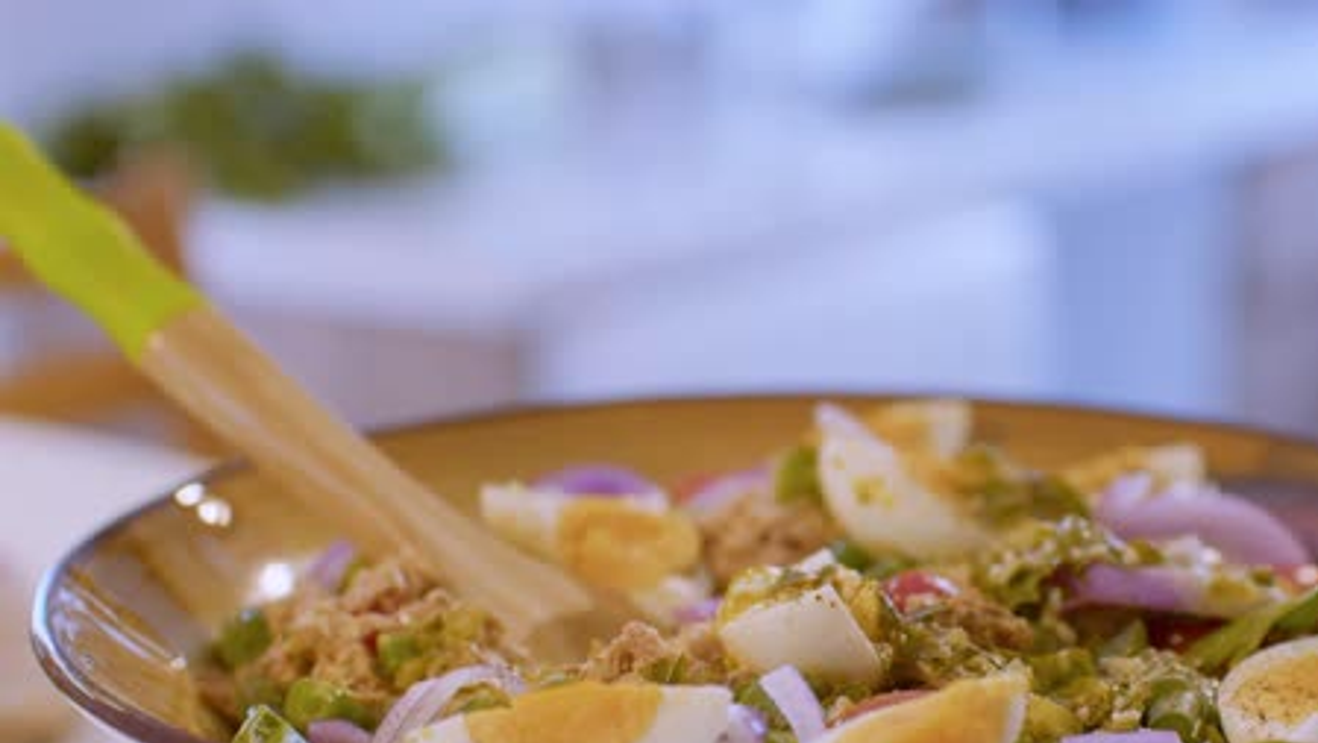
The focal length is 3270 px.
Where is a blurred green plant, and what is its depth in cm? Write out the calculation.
Location: (259, 130)
Edge pixels: (45, 133), (435, 130)
Apparent size = √((435 - 45)² + (133 - 130)²) = 390 px
Actual size ≈ 23.8 cm
Distance = focal length · actual size / apparent size = 3270 · 23.8 / 390 = 199.6 cm
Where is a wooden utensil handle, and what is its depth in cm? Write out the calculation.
Location: (339, 462)
Edge pixels: (157, 333), (579, 609)
Apparent size = √((579 - 157)² + (609 - 333)²) = 504 px
Actual size ≈ 10.9 cm
Distance = focal length · actual size / apparent size = 3270 · 10.9 / 504 = 70.7 cm
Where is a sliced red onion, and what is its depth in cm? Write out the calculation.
Location: (1202, 521)
Edge pixels: (1102, 497), (1304, 547)
Apparent size = √((1304 - 1102)² + (547 - 497)²) = 208 px
Actual size ≈ 4.6 cm
Distance = focal length · actual size / apparent size = 3270 · 4.6 / 208 = 72.3 cm
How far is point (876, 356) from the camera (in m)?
1.964
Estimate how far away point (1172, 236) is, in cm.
220.4
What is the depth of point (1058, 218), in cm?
212.7
